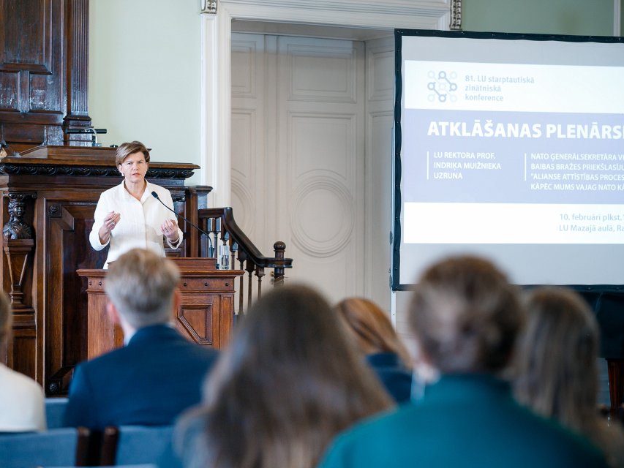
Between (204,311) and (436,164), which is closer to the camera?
(204,311)

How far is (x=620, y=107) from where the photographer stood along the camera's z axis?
35.0 feet

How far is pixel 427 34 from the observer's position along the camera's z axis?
10.3 m

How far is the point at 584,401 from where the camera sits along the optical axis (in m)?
3.02

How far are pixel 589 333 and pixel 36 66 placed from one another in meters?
8.73

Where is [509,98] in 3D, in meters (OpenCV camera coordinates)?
(1.27, -0.87, 10.43)

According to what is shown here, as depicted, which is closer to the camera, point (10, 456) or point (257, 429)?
point (257, 429)

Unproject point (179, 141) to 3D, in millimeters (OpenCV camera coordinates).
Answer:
(-962, -673, 11787)

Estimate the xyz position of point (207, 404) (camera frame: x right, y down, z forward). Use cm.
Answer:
(-17, 27, 257)

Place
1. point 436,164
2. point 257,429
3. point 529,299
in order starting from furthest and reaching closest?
point 436,164 > point 529,299 > point 257,429

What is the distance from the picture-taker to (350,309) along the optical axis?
3.98 m

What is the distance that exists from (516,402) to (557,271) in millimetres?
8536

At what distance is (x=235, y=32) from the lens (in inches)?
523

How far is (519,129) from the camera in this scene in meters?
10.4

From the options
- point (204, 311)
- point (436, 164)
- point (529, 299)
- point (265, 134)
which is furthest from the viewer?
point (265, 134)

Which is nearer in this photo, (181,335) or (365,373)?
(365,373)

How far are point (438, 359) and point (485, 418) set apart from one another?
0.12 m

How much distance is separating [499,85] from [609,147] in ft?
2.77

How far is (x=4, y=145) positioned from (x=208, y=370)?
720cm

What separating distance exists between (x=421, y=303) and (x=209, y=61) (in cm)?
987

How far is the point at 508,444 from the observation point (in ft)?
6.44

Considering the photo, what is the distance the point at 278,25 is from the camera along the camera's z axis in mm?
13162

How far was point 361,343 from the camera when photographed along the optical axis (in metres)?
4.04
